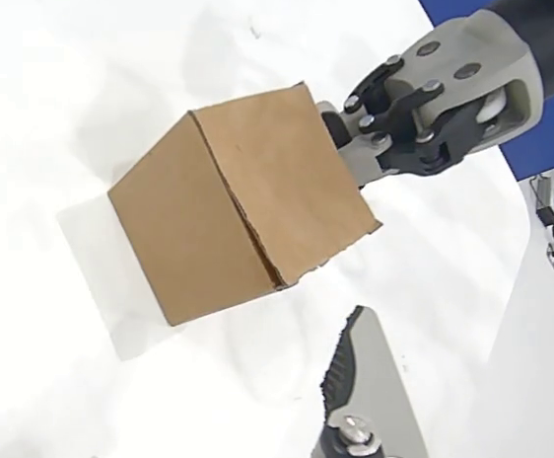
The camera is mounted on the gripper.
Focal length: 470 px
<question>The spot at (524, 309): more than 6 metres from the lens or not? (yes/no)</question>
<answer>no</answer>
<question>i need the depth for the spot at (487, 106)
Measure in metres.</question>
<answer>The camera is 0.259 metres from the spot at (487, 106).</answer>
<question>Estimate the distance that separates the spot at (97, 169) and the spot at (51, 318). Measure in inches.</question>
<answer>Close to 3.4 inches.</answer>
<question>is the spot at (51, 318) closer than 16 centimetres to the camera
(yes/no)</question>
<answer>no</answer>
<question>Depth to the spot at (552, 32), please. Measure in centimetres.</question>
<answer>It's roughly 25.7 centimetres from the lens.</answer>
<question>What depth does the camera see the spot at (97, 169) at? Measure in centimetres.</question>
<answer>About 24.5 centimetres.</answer>
